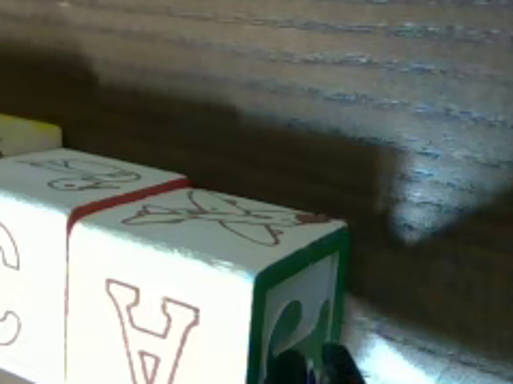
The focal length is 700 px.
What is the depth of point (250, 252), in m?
0.090
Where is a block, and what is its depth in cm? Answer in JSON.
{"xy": [207, 269], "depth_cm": 8.5}
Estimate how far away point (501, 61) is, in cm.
9.5
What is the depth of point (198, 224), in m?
0.098
